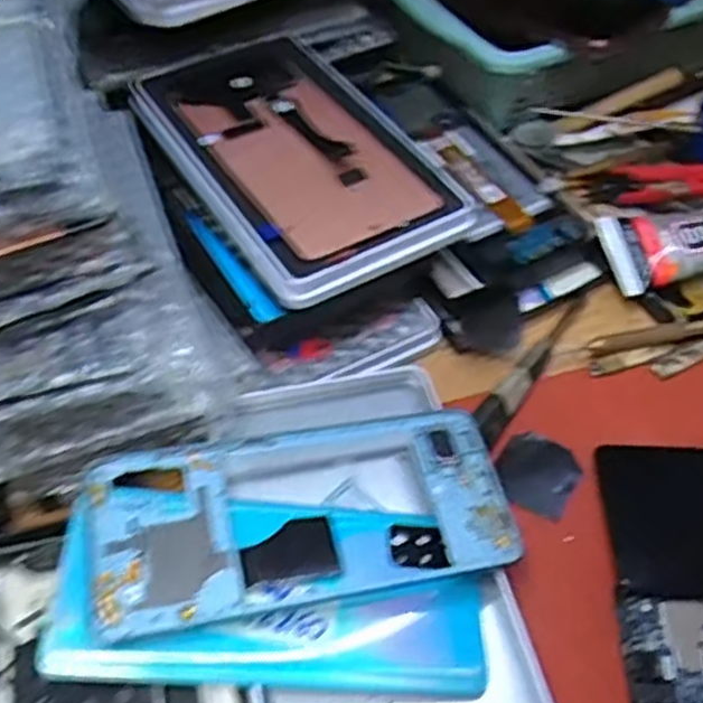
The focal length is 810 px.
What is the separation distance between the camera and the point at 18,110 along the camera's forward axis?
0.268 meters

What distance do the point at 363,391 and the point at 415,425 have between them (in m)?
0.036

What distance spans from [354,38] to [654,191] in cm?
20.4

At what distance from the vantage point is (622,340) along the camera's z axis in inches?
15.72

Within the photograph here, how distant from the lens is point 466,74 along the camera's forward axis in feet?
1.617

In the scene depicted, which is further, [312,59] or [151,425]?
[312,59]

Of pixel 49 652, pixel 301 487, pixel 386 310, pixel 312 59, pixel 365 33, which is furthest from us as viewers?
pixel 365 33

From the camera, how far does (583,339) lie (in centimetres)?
40.6

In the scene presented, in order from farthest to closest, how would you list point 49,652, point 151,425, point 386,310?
point 386,310, point 151,425, point 49,652

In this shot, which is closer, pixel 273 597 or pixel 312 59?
pixel 273 597

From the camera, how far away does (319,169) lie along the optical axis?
388 mm

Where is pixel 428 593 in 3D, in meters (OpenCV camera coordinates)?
(0.029, 0.091, 0.305)

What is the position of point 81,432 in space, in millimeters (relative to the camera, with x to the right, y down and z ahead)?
(-102, 31, 311)

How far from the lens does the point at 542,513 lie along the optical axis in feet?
1.154

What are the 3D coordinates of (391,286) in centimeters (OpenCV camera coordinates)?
(2.0, -3.2, 39.9)

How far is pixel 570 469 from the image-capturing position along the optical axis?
364mm

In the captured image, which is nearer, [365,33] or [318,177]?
[318,177]

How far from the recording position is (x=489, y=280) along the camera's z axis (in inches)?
16.33

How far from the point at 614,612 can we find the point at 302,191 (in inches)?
8.85

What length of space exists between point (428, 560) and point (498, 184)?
0.216 metres

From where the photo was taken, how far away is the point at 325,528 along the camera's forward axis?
0.320 metres

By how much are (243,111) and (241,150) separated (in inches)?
1.20

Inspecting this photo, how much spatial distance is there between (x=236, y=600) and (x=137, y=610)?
3.4cm
